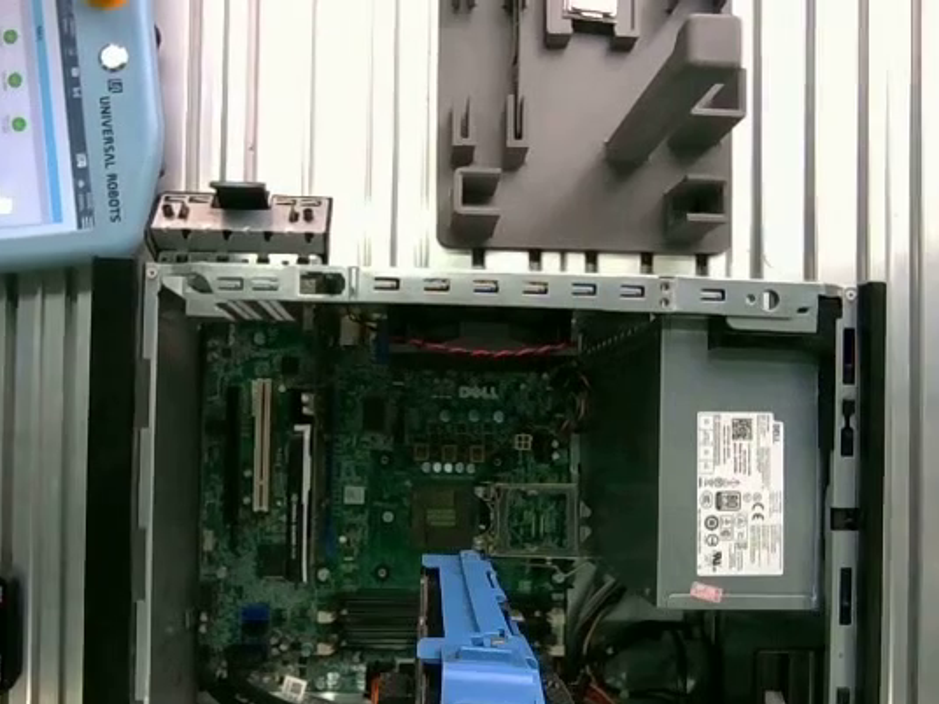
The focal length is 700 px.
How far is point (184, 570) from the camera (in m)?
0.40
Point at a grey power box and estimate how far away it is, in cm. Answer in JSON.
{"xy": [743, 473], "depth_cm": 32.8}
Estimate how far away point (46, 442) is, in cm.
46.5
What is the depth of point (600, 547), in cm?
42.1
